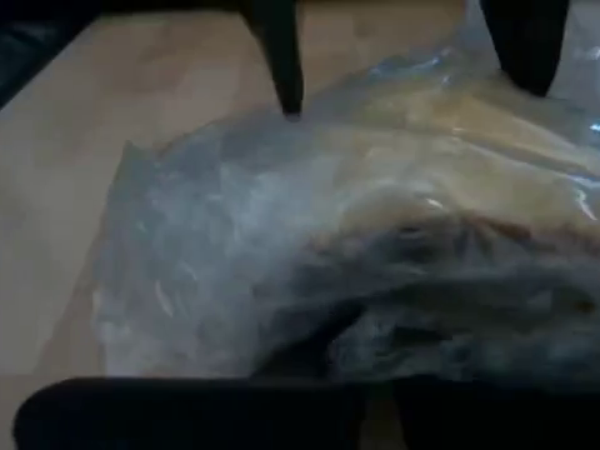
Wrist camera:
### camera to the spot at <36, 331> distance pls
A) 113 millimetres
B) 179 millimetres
B

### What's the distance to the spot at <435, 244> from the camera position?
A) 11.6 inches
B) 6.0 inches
B

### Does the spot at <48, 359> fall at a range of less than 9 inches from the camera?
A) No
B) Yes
B

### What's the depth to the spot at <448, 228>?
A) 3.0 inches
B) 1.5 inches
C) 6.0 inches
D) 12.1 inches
C

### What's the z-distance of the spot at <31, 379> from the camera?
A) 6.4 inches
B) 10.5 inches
A

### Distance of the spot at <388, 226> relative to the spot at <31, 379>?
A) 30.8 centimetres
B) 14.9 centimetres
B

